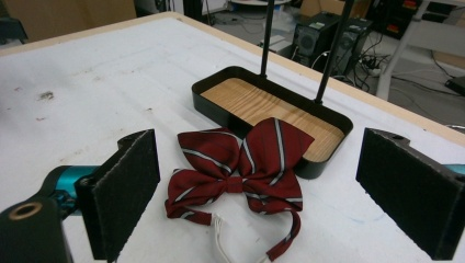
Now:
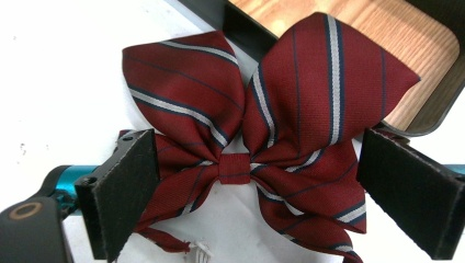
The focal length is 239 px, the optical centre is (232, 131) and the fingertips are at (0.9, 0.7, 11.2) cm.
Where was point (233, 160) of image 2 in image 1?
[234, 179]
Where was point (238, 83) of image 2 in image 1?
[236, 145]
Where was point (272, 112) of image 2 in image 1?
[253, 157]
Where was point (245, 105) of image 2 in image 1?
[239, 155]
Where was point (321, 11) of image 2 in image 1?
[272, 116]
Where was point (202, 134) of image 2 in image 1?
[218, 168]
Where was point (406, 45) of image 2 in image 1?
[318, 134]
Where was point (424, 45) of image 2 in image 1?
[327, 134]
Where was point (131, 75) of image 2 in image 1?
[183, 143]
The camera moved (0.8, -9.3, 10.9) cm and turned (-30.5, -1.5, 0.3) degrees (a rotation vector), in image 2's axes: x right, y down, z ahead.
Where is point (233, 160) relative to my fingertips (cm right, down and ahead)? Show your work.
Same point in image 1: (234, 179)
Lens distortion: small
With the camera's turn undone = (234, 179) rotated by (30.5, 1.5, -0.3) degrees = (241, 48)
Parallax in y = 48 - 160 = -112 px
Pixels from centre = 48 - 131 = -83 px
Depth = (focal length × move down - pixels from centre × move ahead) / parallax = (239 × (-9.3) - (-83) × 10.9) / (-112) = (-2222.7 - (-904.7)) / (-112) = -1318 / (-112) = 11.8 cm
Right of the camera = (x - centre x) × depth / focal length = (233 - 232) × 11.8 / 239 = 0.0 cm
Down from the camera = (y - centre y) × depth / focal length = (160 - 131) × 11.8 / 239 = 1.4 cm
Offset = (right, down, depth) - fingertips = (0.0, 1.4, 11.8) - (0.9, 0.7, 11.2) = (-0.9, 0.7, 0.6) cm
Between the fingers? yes
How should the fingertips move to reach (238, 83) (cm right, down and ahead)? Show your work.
Same point in image 1: (236, 145)
Lens distortion: small
With the camera's turn undone = (236, 145) rotated by (30.5, 1.5, -0.3) degrees = (243, 8)
Parallax in y = 8 - 83 = -75 px
Pixels from centre = 8 - 131 = -123 px
Depth = (focal length × move down - pixels from centre × move ahead) / parallax = (239 × (-9.3) - (-123) × 10.9) / (-75) = (-2222.7 - (-1340.7)) / (-75) = -882 / (-75) = 11.8 cm
Right of the camera = (x - centre x) × depth / focal length = (238 - 232) × 11.8 / 239 = 0.3 cm
Down from the camera = (y - centre y) × depth / focal length = (83 - 131) × 11.8 / 239 = -2.4 cm
Offset = (right, down, depth) - fingertips = (0.3, -2.4, 11.8) - (0.9, 0.7, 11.2) = (-0.6, -3.1, 0.6) cm
Between the fingers? no
